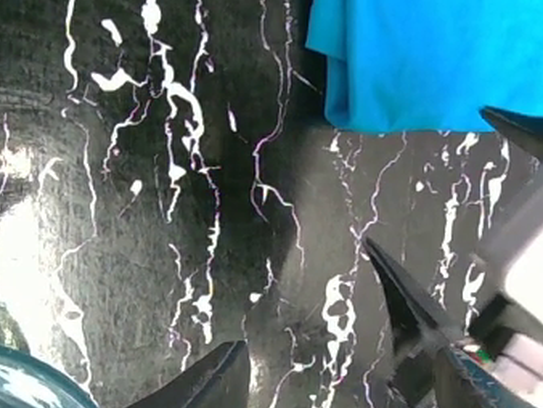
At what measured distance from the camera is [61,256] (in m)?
0.29

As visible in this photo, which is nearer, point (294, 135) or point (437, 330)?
point (437, 330)

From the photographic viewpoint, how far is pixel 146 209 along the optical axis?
310 millimetres

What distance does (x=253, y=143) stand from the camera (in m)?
0.34

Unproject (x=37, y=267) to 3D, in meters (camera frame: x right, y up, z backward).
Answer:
(-0.101, -0.028, -0.285)

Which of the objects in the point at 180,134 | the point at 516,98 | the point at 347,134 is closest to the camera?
the point at 180,134

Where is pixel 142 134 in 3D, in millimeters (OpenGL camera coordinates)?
(-59, 31, -304)

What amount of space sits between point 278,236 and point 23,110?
142mm

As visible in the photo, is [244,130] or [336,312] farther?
[336,312]

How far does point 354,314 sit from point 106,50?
20.8 centimetres

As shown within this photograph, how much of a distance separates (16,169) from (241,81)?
0.12 metres

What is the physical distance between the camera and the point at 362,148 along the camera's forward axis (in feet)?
1.24

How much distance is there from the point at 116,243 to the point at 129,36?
9.3cm

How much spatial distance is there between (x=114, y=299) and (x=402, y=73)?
0.20m

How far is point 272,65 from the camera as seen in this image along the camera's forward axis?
1.104 ft

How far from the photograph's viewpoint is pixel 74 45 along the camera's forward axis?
0.932 ft

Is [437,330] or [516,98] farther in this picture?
[516,98]

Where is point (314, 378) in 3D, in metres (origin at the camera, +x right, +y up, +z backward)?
(0.026, -0.108, -0.381)

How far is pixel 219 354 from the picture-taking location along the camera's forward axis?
13.2 centimetres

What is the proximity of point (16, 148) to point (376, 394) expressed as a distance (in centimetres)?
26.9

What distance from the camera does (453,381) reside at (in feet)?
0.40

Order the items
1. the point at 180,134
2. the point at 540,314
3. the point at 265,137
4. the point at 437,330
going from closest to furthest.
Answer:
1. the point at 540,314
2. the point at 437,330
3. the point at 180,134
4. the point at 265,137

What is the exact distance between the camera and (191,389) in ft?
0.35
